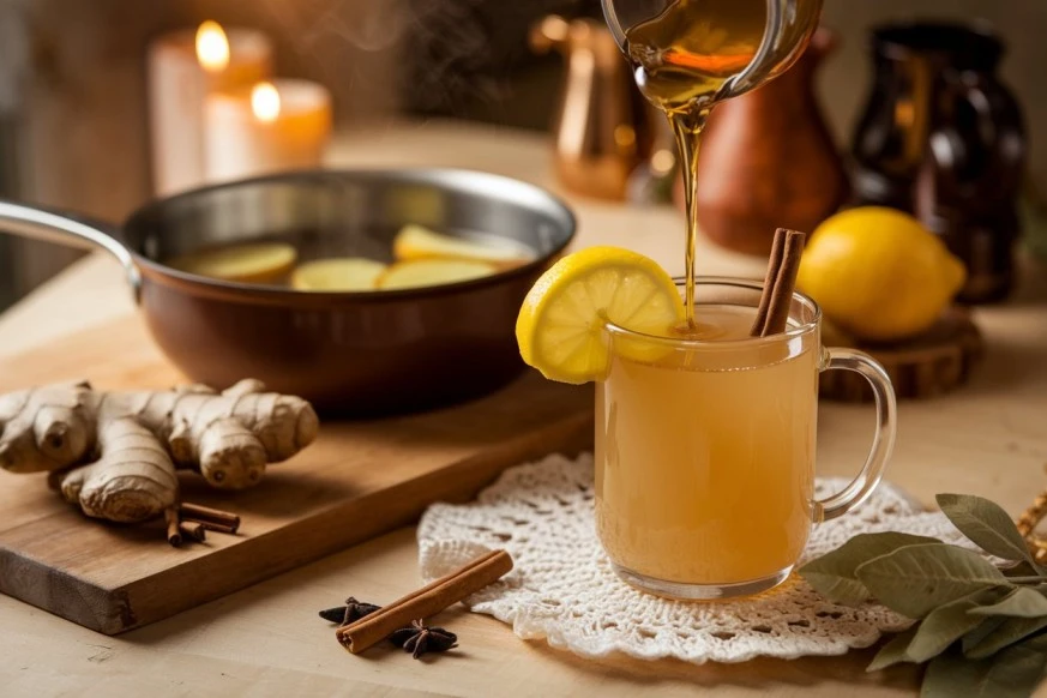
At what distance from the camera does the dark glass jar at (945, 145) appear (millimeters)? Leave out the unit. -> 1044
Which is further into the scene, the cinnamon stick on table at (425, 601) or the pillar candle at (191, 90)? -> pillar candle
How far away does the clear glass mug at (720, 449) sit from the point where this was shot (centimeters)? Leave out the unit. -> 74.9
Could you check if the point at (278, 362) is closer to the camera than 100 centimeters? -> Yep.
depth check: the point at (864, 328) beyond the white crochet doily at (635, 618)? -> Yep.
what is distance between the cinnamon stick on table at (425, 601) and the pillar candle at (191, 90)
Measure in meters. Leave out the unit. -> 0.572
